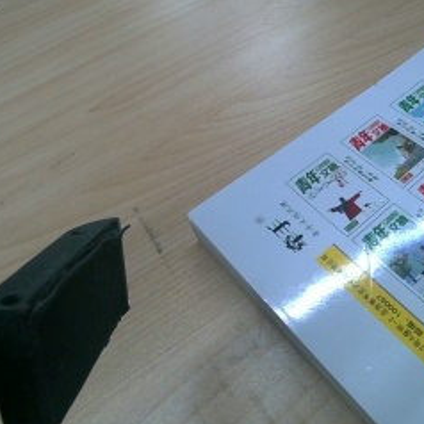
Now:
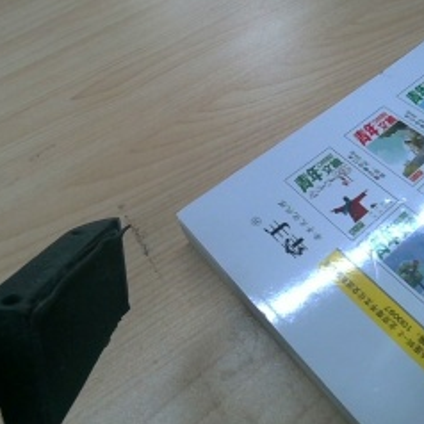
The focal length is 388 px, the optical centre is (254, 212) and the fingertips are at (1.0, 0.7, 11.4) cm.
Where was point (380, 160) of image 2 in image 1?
[373, 163]
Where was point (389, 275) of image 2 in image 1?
[381, 267]
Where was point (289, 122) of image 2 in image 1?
[290, 130]
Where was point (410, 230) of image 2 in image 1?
[400, 227]
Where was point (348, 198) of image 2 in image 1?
[344, 199]
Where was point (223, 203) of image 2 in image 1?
[230, 204]
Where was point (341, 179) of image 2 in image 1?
[337, 181]
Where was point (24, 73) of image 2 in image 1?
[45, 88]
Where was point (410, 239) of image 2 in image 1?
[400, 235]
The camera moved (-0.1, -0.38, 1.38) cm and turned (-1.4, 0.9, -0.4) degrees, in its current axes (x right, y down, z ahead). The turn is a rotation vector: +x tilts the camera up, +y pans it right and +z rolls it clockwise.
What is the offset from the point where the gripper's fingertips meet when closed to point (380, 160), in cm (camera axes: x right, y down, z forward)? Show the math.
Same point in image 1: (373, 163)
Lens distortion: small
With the camera's turn undone = (373, 163) rotated by (1.4, -0.9, 0.4) degrees = (367, 154)
Shift in x = 367 − 380 = -13 px
Pixels from centre = 367 − 254 = 113 px
Depth = (focal length × move right − pixels from centre × move ahead) ÷ shift = (388 × (-0.1) − 113 × 1.38) ÷ (-13) = (-38.8 − 155.94) ÷ (-13) = -194.74 ÷ (-13) = 15.0 cm
Right of the camera = (x − centre x) × depth ÷ focal length = (380 − 254) × 15.0 ÷ 388 = 4.9 cm
Down from the camera = (y − centre y) × depth ÷ focal length = (160 − 212) × 15.0 ÷ 388 = -2.0 cm
Offset = (right, down, depth) − fingertips = (4.9, -2.0, 15.0) − (1.0, 0.7, 11.4) = (3.9, -2.7, 3.6) cm
Between the fingers? no
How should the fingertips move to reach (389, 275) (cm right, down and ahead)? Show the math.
Same point in image 1: (381, 267)
Lens distortion: small
With the camera's turn undone = (381, 267) rotated by (1.4, -0.9, 0.4) degrees = (374, 258)
Shift in y = 258 − 275 = -17 px
Pixels from centre = 258 − 212 = 46 px
Depth = (focal length × move down − pixels from centre × move ahead) ÷ shift = (388 × (-0.38) − 46 × 1.38) ÷ (-17) = (-147.44 − 63.48) ÷ (-17) = -210.92 ÷ (-17) = 12.4 cm
Right of the camera = (x − centre x) × depth ÷ focal length = (389 − 254) × 12.4 ÷ 388 = 4.3 cm
Down from the camera = (y − centre y) × depth ÷ focal length = (275 − 212) × 12.4 ÷ 388 = 2.0 cm
Offset = (right, down, depth) − fingertips = (4.3, 2.0, 12.4) − (1.0, 0.7, 11.4) = (3.3, 1.3, 1.0) cm
Between the fingers? maybe
